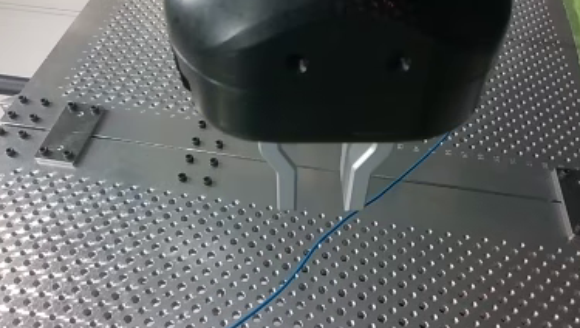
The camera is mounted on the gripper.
**Question:** Where along the depth axis is the table at (107, 254), counting from the camera? Give it in inches. Number only.
**Answer:** 19.1

**Question:** Check which of the spot at (33, 296) and the spot at (520, 42) is farther from the camera.
**Answer:** spot at (520, 42)

**Question:** Is the spot at (540, 170) nearer to the point the photo was taken from than the spot at (568, 14)? Write 1 for yes and 0 for no.
**Answer:** 1

**Question:** Depth reading at the spot at (96, 42)? Give it in inches. Number only.
**Answer:** 28.1

